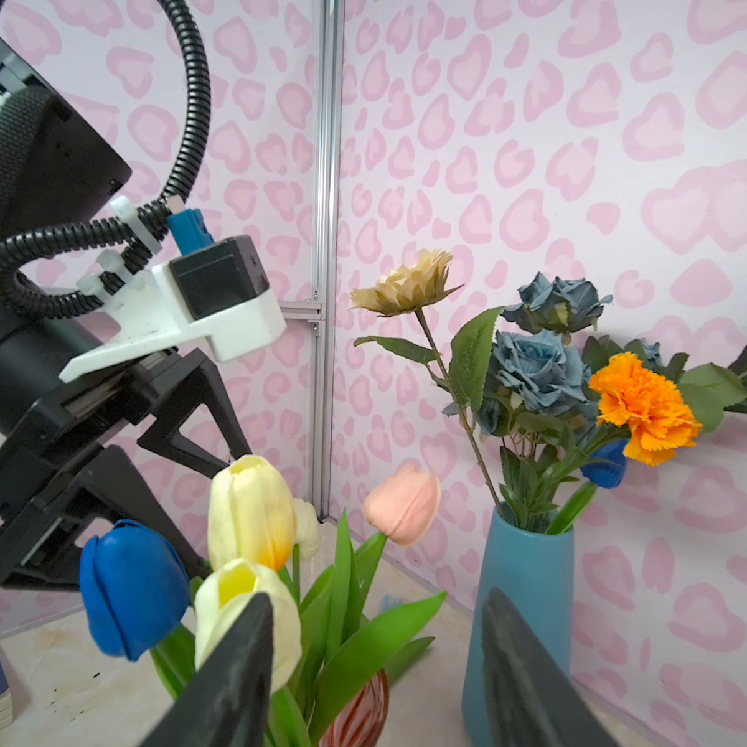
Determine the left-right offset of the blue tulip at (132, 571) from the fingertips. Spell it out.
left: nine centimetres
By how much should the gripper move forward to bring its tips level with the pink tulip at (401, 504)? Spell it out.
eleven centimetres
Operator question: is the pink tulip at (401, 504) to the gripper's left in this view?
no
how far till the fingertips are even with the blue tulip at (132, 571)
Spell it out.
four centimetres
